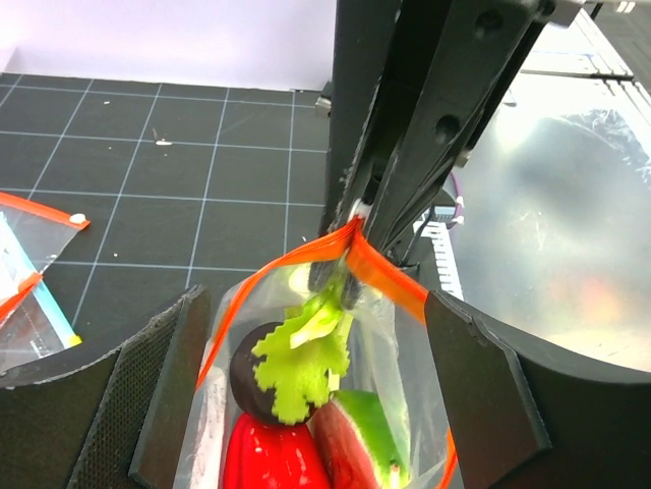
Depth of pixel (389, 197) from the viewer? Approximately 146 mm.
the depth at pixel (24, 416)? Approximately 56 mm.
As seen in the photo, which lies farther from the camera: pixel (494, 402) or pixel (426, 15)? Pixel (426, 15).
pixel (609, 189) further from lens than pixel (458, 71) Yes.
